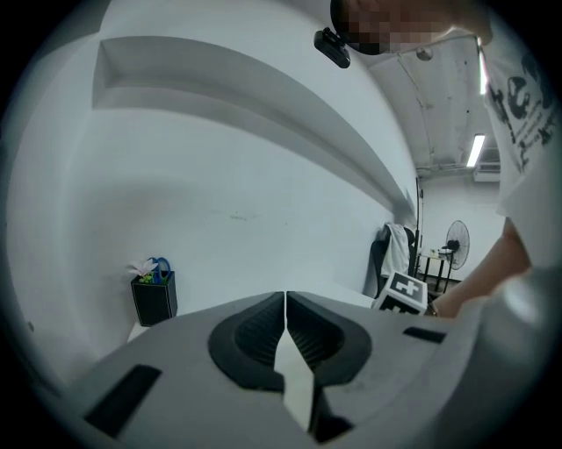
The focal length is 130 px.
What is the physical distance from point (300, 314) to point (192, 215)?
1.171ft

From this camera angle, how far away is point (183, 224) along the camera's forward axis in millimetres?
305

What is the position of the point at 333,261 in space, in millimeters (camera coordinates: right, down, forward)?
(270, 202, 659)

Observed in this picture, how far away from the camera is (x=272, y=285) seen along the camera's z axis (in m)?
0.465

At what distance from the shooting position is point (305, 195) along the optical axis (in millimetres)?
524

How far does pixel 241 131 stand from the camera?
1.206 ft

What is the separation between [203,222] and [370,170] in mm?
1012

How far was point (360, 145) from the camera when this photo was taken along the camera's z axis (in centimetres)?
54.9

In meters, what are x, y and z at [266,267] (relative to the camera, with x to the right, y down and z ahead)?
(-0.054, 0.152, 0.447)

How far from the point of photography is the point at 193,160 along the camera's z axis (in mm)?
306

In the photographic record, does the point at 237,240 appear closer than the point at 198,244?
No

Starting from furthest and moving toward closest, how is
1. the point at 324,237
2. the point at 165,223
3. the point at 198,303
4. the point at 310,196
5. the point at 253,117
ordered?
the point at 324,237 → the point at 310,196 → the point at 253,117 → the point at 198,303 → the point at 165,223

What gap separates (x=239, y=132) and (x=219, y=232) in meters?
0.322

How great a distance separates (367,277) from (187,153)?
1.366 meters

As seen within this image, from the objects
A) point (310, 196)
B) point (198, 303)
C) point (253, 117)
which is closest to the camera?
point (198, 303)

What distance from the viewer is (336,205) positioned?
643mm

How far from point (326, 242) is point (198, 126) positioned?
0.671 meters

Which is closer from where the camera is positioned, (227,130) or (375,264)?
(227,130)

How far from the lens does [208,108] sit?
302 mm

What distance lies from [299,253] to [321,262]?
0.156m

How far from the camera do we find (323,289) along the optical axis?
1.924 ft

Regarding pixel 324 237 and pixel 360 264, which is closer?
pixel 324 237

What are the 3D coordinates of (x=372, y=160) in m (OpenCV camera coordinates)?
(0.540, -0.375, 0.656)
